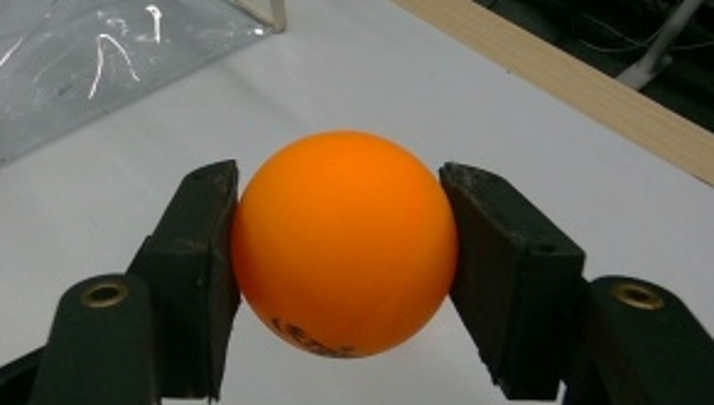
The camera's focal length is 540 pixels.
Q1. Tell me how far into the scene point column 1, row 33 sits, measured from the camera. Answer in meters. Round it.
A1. 0.34

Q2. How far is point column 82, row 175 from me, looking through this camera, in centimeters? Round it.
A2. 28

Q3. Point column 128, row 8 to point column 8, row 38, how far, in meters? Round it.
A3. 0.09

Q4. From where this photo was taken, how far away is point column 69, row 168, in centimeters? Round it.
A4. 28

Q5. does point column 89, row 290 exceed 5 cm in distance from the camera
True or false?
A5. True

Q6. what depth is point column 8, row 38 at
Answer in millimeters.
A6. 333

